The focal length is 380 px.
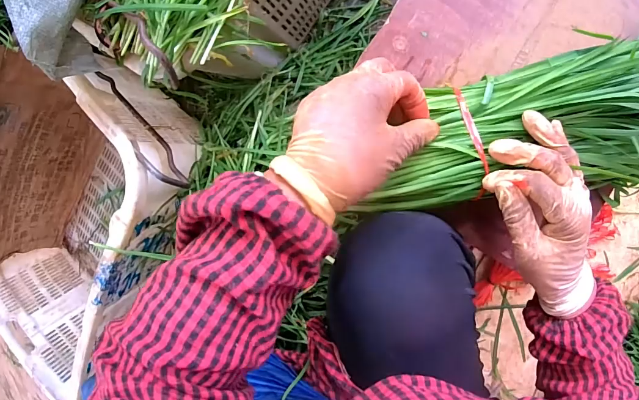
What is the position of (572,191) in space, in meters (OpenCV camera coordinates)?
(0.192, -0.007, 0.240)

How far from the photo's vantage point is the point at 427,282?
0.856ft

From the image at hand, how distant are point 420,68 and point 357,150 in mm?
192

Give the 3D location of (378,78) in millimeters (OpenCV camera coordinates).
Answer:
(39, -85, 249)

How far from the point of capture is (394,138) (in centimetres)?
25.4

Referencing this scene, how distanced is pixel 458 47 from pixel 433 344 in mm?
299

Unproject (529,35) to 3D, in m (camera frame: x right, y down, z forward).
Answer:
(0.222, -0.183, 0.333)

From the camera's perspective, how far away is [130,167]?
0.427 m

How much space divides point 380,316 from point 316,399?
0.160m

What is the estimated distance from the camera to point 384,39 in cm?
38.0

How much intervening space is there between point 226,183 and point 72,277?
3.283ft

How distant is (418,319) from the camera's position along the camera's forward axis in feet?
0.856

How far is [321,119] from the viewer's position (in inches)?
10.00

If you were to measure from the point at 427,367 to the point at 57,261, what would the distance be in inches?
42.72

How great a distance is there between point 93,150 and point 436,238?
92.9cm

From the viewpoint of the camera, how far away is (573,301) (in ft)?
0.837

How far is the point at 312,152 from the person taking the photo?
24.2 cm

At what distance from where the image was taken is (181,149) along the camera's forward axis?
581 mm
